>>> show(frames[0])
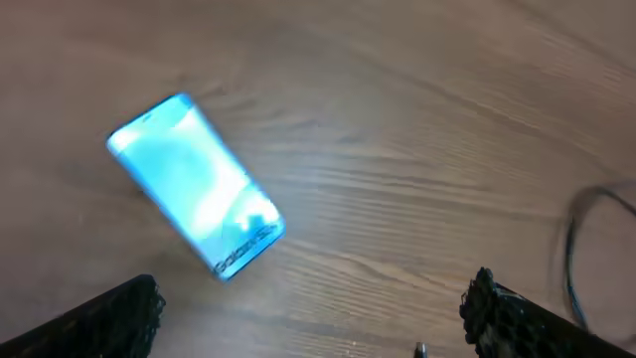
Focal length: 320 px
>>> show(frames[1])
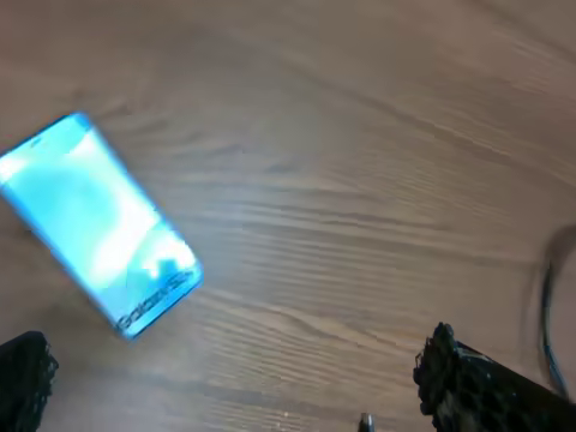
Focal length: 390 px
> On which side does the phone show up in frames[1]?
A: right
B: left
B
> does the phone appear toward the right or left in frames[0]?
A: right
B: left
B
